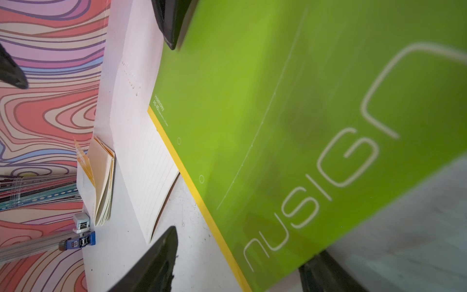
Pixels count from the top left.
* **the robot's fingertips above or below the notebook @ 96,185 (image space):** below
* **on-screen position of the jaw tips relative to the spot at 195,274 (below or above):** above
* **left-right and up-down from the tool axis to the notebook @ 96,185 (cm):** left 29.3; down 14.1
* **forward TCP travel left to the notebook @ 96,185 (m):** 0.209
